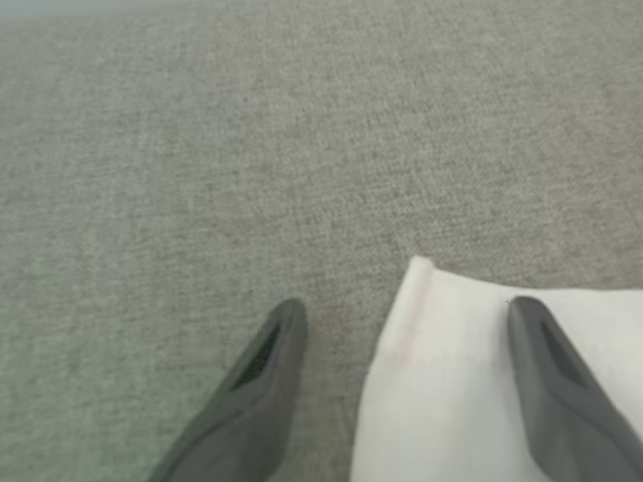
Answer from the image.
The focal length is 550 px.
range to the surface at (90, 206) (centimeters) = 13.3
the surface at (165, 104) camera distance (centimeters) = 14.9
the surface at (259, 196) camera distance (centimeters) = 12.9
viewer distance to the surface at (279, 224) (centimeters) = 12.3
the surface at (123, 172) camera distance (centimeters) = 13.8
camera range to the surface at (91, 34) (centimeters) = 16.5
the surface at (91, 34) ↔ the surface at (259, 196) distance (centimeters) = 7.6
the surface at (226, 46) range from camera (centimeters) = 15.8
